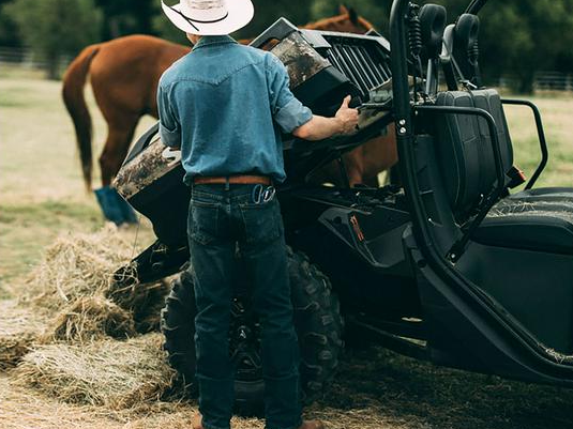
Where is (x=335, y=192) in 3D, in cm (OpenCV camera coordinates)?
(19, -9, 364)

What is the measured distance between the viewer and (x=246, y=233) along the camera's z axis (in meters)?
3.12

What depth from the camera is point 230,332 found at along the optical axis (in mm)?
3462

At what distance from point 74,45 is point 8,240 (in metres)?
25.7

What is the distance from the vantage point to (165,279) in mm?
4638

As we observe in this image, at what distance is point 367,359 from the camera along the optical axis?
435 cm

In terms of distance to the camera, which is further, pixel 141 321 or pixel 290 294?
pixel 141 321

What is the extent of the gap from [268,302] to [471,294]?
69cm

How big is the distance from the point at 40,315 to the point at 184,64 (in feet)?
6.30

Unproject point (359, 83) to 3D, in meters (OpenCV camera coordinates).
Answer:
(0.30, -0.54, 3.79)

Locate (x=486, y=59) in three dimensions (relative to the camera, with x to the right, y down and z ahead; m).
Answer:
(1.44, -1.11, 6.62)

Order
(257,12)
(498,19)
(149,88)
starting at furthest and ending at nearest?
(257,12) → (149,88) → (498,19)

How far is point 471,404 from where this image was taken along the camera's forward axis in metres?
3.75

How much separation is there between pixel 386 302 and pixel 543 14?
3.68 m

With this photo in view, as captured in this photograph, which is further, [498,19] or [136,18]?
[136,18]

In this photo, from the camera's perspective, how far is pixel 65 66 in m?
29.6

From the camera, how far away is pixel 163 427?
343 centimetres

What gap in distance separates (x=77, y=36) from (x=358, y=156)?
26.6m

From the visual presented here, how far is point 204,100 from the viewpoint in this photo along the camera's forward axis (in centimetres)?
305

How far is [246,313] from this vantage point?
3.43 meters

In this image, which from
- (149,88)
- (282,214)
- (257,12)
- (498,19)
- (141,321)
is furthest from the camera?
(257,12)

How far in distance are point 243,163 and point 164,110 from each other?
0.36m
